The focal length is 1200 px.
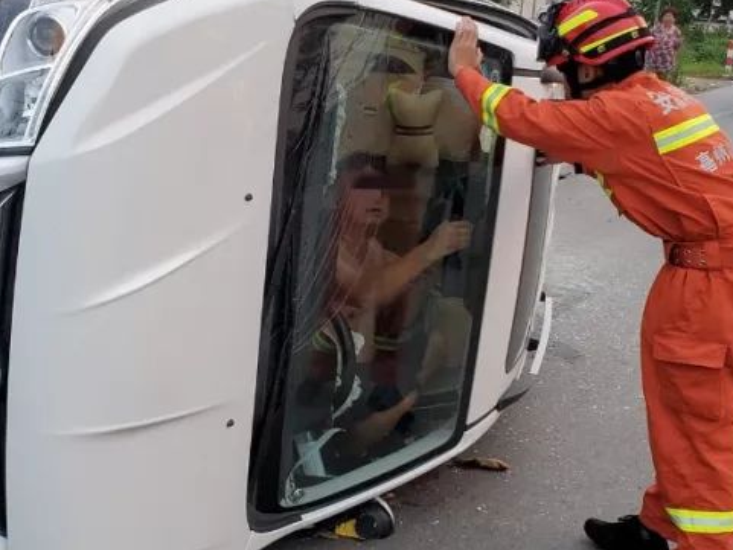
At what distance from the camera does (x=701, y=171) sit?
3202mm

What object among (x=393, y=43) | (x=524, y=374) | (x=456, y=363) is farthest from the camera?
(x=524, y=374)

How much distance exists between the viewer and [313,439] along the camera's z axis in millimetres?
3119

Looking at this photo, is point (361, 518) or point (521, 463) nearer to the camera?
point (361, 518)

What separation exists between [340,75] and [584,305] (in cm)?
403

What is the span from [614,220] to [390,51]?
21.0ft

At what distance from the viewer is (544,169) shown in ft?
13.4

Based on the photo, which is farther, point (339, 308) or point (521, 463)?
point (521, 463)

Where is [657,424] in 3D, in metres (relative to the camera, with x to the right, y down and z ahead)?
(0.80, 0.41, 3.39)

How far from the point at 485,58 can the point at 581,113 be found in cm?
49

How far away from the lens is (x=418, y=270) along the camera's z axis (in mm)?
3466

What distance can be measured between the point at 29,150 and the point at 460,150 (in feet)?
5.43

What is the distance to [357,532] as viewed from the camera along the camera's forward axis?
356 centimetres

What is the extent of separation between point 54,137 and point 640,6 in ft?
107

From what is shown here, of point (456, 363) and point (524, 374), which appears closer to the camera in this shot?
point (456, 363)

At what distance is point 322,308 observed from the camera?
9.87ft

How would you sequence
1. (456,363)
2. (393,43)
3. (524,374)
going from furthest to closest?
(524,374), (456,363), (393,43)

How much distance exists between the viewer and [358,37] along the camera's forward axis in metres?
2.89

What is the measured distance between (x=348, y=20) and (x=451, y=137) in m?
0.74

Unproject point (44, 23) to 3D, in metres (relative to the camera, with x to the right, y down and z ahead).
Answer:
(-0.60, -0.47, 2.20)

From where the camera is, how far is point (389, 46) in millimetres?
3054

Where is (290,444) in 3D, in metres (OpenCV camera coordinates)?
(-0.19, 0.42, 2.99)

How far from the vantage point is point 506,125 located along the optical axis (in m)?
3.16
